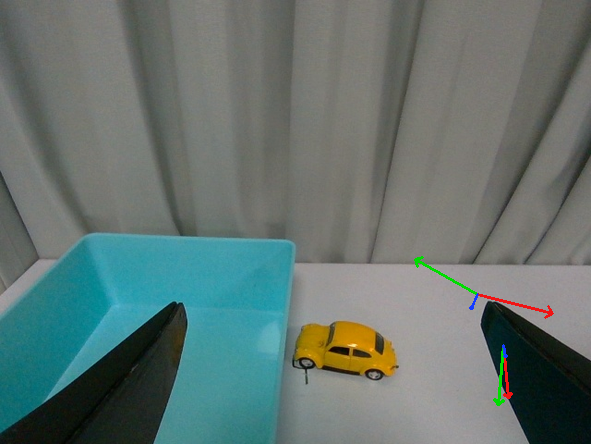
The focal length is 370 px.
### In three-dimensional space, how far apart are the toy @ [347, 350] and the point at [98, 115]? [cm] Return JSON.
{"result_cm": 37.3}

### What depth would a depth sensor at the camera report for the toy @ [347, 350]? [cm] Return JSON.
{"result_cm": 36.9}

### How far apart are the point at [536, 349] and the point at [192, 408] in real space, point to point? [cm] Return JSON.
{"result_cm": 33.9}

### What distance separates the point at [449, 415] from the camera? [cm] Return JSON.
{"result_cm": 35.2}

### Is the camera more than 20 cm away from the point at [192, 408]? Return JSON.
{"result": true}

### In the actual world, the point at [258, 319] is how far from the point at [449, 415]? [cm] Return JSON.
{"result_cm": 22.7}

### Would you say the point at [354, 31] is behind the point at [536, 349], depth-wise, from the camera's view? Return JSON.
{"result": true}

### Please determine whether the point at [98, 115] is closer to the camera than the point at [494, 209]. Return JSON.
{"result": true}

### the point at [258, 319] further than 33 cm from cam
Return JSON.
{"result": true}

